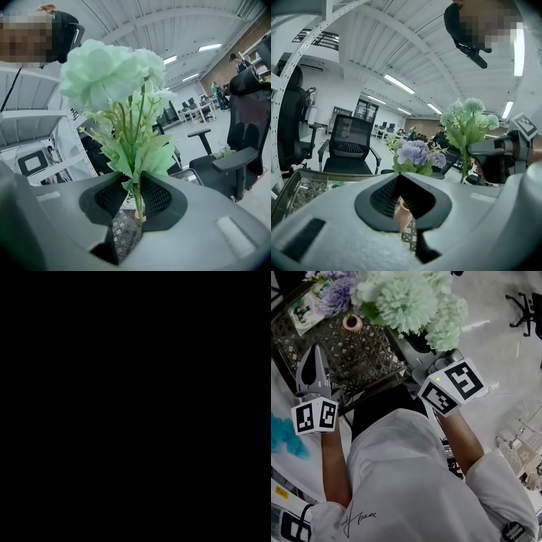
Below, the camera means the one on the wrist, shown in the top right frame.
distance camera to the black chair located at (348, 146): 817 mm
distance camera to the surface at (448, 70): 1746 mm
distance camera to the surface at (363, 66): 2102 mm
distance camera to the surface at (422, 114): 5265 mm
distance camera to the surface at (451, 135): 205 mm
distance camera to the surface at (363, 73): 2510 mm
